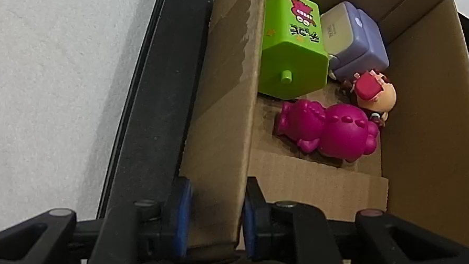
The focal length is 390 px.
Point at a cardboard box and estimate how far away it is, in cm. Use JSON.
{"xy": [426, 110], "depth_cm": 22.6}
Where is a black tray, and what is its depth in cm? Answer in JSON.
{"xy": [148, 105], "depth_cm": 22.3}
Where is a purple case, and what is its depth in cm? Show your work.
Location: (358, 42)
Opposite edges: (343, 1), (360, 72)
Size in the image = √((360 − 343)² + (72 − 1)²) = 73 px
True size ≈ 4.7 cm
Depth = focal length × true size / size in the image = 390 × 4.7 / 73 = 25.1 cm
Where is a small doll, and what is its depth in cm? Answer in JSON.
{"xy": [374, 94], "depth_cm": 23.6}
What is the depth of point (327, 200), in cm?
22.1
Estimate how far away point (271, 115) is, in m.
0.241
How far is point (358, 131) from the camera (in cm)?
21.5
